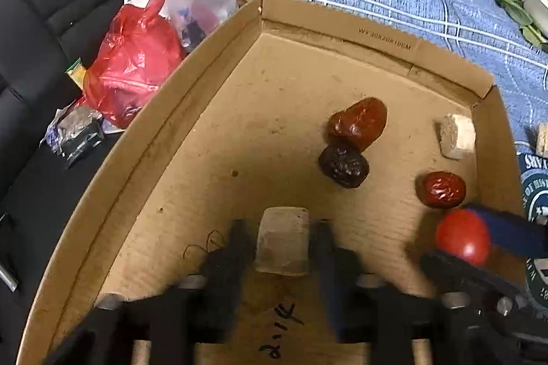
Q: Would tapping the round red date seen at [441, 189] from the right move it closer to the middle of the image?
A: Yes.
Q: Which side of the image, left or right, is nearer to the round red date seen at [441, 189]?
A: Right.
